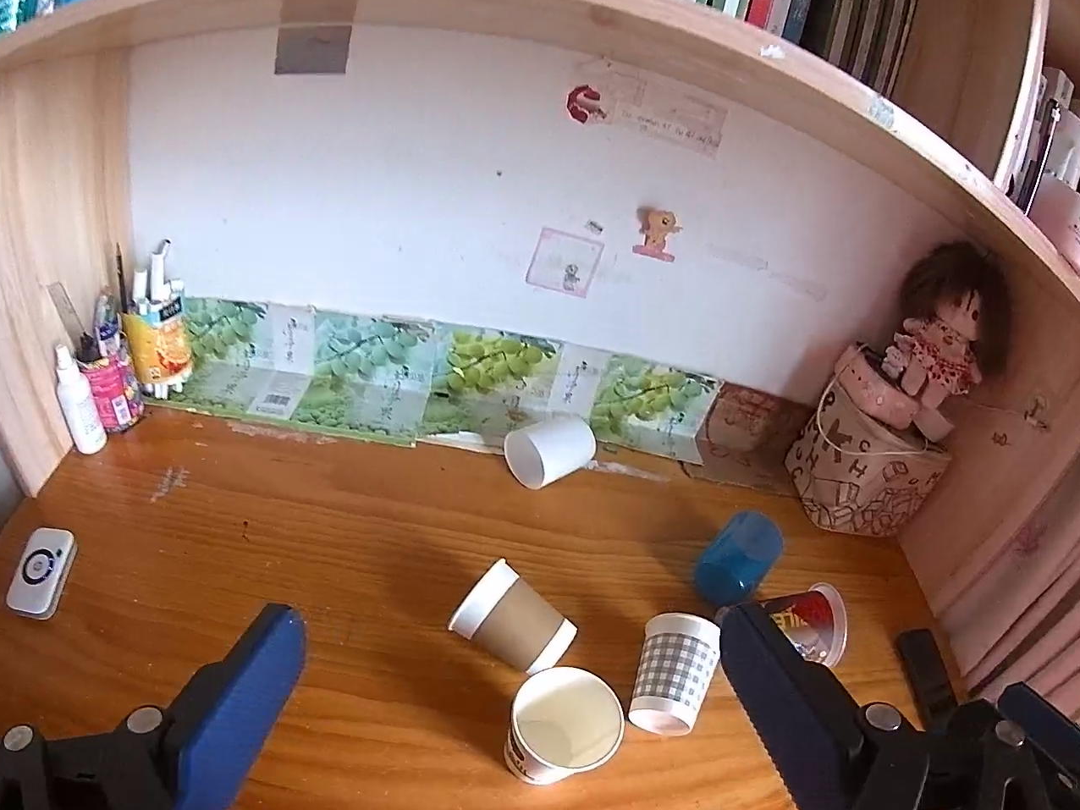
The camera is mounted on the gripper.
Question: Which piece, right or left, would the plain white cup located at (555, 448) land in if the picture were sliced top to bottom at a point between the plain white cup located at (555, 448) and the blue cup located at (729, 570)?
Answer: left

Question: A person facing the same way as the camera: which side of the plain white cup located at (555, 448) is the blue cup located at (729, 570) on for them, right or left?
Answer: right

